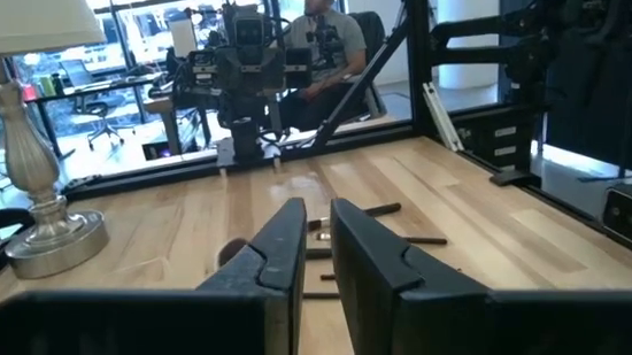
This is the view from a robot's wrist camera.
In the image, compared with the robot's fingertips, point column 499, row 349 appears lower.
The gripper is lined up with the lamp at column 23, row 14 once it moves 11.0 in to the left and 2.3 in up.
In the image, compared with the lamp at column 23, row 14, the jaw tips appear lower.
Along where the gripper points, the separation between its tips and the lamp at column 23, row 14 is 12.0 in.
